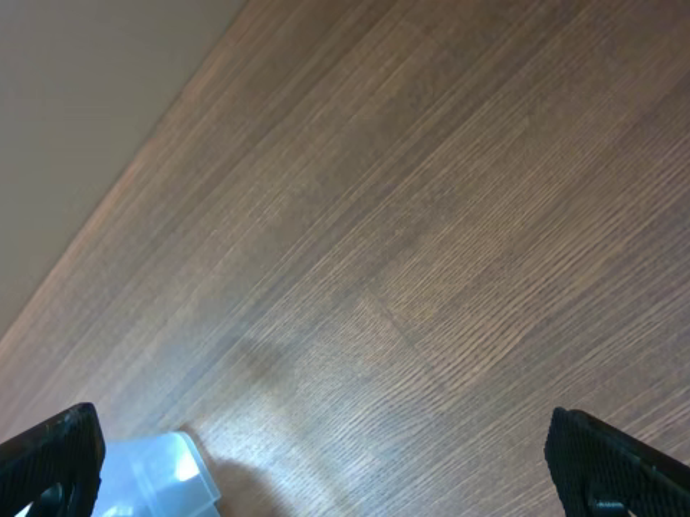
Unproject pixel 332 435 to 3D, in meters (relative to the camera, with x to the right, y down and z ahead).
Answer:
(-0.010, 0.136, 0.357)

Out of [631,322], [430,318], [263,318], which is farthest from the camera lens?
[263,318]

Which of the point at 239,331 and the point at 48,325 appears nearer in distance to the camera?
the point at 239,331

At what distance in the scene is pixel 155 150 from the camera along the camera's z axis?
474 millimetres

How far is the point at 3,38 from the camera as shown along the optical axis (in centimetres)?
35.3

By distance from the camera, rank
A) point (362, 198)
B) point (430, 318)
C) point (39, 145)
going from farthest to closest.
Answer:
point (39, 145) > point (362, 198) > point (430, 318)

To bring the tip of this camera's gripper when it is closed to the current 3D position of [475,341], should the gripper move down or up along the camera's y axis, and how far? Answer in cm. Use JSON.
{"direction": "down", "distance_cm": 2.2}

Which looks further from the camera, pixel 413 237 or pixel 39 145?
pixel 39 145

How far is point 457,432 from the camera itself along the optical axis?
32.0cm

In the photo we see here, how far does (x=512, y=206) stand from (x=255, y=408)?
0.258 meters

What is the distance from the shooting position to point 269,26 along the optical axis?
43.2 cm

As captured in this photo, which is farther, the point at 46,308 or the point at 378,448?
the point at 46,308

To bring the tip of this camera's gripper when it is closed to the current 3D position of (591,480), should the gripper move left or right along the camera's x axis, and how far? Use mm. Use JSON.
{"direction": "right", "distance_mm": 45}

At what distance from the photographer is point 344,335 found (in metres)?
0.363

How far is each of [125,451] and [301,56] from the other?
0.402 m

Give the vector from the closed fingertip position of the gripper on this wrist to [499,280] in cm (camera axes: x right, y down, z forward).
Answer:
(10.7, -1.9, 22.6)

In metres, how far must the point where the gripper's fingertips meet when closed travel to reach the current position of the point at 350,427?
0.273

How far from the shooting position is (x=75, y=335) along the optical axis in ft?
1.611

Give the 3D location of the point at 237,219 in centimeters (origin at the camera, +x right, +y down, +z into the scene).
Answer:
(-9.7, -3.6, 42.1)

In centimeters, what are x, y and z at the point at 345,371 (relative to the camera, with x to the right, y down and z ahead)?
(0.0, 8.7, 35.9)

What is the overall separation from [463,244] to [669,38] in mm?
182

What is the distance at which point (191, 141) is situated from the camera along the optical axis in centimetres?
45.5

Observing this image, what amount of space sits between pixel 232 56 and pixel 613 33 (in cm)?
32.2

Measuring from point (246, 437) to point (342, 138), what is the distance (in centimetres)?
26.2

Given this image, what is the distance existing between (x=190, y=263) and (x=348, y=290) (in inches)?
6.52

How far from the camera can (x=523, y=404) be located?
0.305 metres

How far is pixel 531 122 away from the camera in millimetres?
325
